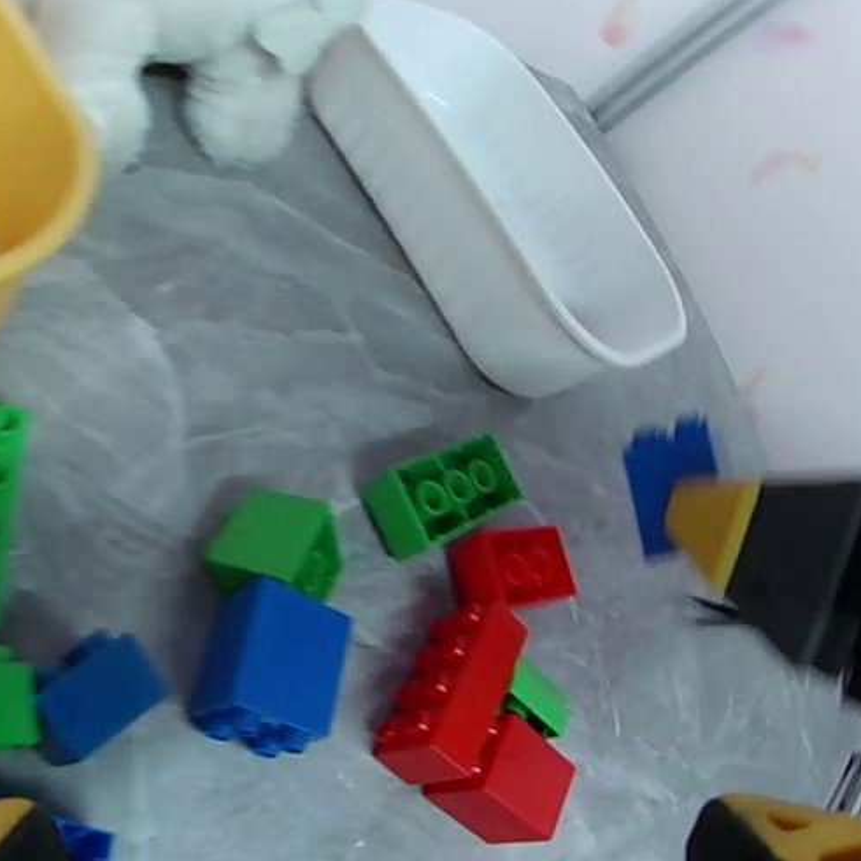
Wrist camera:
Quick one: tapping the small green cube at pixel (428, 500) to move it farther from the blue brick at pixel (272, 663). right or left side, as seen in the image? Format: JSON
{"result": "left"}
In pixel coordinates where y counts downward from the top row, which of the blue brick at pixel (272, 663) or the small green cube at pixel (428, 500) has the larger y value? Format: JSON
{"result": "the blue brick"}
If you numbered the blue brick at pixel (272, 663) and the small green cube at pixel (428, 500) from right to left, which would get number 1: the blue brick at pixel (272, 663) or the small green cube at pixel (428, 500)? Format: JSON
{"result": "the small green cube"}
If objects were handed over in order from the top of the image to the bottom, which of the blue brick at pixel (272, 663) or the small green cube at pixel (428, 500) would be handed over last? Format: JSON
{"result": "the blue brick"}
